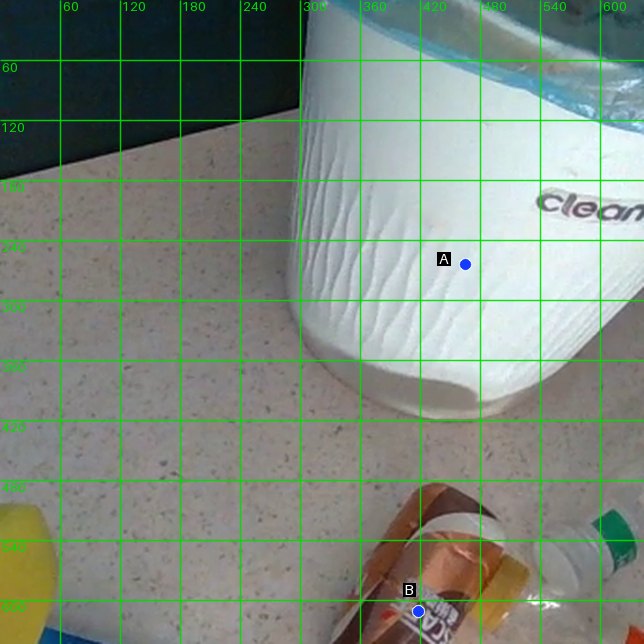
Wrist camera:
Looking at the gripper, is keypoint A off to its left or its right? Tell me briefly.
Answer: Right, judging by the image.
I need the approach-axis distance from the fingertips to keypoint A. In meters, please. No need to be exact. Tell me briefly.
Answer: Approximately 0.25 metres.
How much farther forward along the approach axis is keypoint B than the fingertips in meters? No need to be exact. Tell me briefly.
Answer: Estimated 0.18 metres.
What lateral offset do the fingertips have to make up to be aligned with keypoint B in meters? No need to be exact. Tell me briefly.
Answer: Maybe 0.01 metres right.
